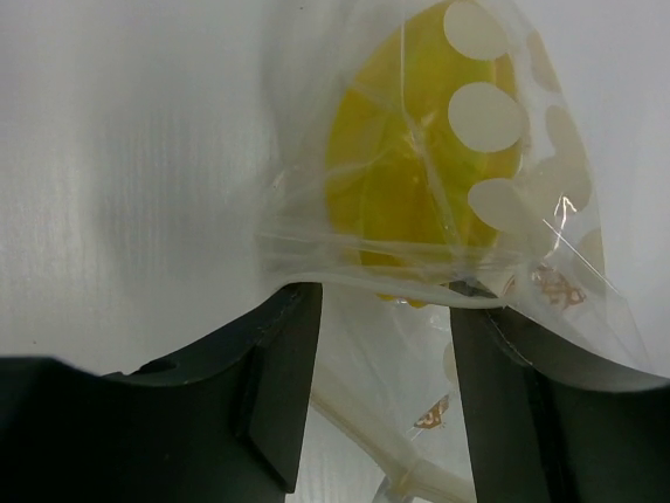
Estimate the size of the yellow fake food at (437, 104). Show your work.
True span ≈ 9.0 cm
Edges: (385, 274), (470, 1)
Apparent span = √((470 − 385)² + (274 − 1)²) = 286 px
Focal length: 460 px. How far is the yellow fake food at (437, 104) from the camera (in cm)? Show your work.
Distance from the camera = focal length × true span / apparent span = 460 × 9.0 / 286 = 14.5 cm
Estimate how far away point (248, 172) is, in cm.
15.3
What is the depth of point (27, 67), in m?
0.123
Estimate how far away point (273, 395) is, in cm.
9.0
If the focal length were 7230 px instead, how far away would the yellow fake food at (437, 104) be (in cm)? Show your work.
Distance from the camera = focal length × true span / apparent span = 7230 × 9.0 / 286 = 227.5 cm
